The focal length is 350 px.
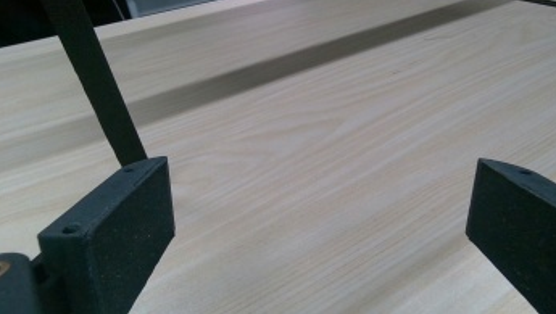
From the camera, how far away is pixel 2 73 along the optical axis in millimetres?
311

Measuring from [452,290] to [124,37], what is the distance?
362 millimetres

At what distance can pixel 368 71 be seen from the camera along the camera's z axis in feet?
0.840

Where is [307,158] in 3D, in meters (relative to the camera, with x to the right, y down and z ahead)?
(0.015, 0.001, 0.184)

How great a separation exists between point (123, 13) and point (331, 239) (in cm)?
202.5

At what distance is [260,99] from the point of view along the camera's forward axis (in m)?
0.238

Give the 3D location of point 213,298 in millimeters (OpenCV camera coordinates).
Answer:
(-23, 51, 127)

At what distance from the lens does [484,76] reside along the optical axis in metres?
0.239

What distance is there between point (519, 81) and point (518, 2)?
185 mm

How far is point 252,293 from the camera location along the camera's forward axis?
0.127m

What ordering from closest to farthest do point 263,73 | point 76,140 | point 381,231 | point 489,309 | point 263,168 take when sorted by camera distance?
point 489,309 < point 381,231 < point 263,168 < point 76,140 < point 263,73

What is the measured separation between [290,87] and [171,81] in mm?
94

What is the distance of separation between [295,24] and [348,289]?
285 mm

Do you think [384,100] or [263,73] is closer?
[384,100]

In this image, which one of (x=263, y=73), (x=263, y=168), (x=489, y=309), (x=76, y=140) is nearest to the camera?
(x=489, y=309)

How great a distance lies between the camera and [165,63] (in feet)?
0.979

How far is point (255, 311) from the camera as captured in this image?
0.122 meters

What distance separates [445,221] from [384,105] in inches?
3.75

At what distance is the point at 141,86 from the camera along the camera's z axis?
0.268 metres

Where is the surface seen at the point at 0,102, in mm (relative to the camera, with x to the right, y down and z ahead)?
(-210, -42, 268)

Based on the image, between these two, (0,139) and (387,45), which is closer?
(0,139)

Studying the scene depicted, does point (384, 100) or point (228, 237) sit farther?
point (384, 100)

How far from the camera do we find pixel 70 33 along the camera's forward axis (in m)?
0.116
